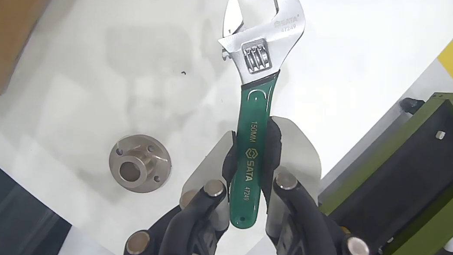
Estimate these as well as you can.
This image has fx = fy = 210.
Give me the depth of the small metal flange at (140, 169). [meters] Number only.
0.181
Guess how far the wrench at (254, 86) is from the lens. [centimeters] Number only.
10.8
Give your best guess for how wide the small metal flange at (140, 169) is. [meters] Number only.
0.057
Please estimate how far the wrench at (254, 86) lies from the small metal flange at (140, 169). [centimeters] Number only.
13.3
